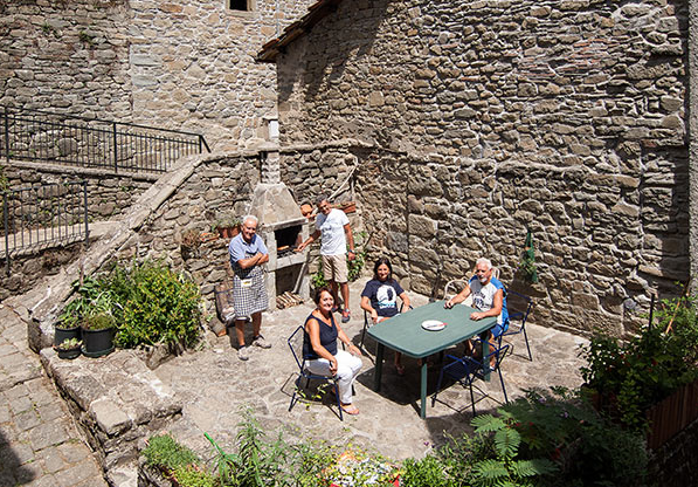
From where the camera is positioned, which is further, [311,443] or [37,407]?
[37,407]

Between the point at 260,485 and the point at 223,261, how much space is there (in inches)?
204

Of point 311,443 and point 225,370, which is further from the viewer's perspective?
point 225,370

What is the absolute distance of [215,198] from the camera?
9115 mm

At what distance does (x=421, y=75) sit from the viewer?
32.6 ft

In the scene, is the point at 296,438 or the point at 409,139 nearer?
the point at 296,438

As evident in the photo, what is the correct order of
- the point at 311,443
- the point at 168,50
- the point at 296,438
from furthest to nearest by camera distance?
the point at 168,50
the point at 296,438
the point at 311,443

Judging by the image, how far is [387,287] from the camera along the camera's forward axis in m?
7.83

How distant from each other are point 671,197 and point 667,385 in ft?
8.52

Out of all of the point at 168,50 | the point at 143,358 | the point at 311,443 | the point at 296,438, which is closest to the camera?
the point at 311,443

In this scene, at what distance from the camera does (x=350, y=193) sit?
1111cm

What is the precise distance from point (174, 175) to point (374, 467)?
544 cm

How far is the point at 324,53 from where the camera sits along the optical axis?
11524 mm

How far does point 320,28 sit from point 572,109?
16.8ft

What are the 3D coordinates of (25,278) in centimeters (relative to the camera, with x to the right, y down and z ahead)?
(-444, 47, 870)

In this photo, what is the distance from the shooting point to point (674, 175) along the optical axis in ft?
24.5

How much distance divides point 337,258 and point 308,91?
4.19 meters

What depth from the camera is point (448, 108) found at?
9.65 m

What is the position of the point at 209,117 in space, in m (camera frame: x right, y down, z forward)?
(-3.36, -3.03, 15.42)

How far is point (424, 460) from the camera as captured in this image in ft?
16.7

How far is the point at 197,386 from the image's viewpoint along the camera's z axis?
717cm

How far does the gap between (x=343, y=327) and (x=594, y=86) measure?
4502 millimetres

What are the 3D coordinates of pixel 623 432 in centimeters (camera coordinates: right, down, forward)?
(236, 163, 554)
